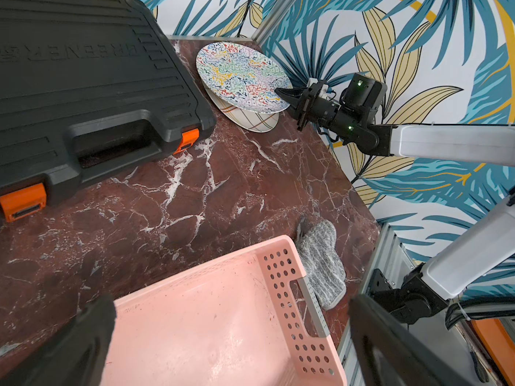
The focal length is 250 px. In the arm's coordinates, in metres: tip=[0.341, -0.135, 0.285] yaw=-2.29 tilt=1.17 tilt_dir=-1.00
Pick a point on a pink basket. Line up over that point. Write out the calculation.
Pink basket: at (212, 327)
Spot straight below the gripper: (99, 336)
Gap right in the image ~ 0.148 m
Gap up in the image ~ 0.014 m
Image right, in the arm's axes = (cos(yaw), sin(yaw)) = (cos(-2.29), sin(-2.29)) = (-0.659, -0.752)
Image up, in the arm's axes = (-sin(yaw), cos(yaw)) = (0.752, -0.659)
Move = gap right * image right + gap up * image up = 0.148 * (-0.659, -0.752) + 0.014 * (0.752, -0.659) = (-0.087, -0.121) m
Goal = tip + move = (0.341, -0.135) + (-0.087, -0.121) = (0.254, -0.256) m
Length of the move = sqrt((-0.087)**2 + (-0.121)**2) = 0.149 m
Lined up already (within 0.02 m)? 0.149 >= 0.02, so no
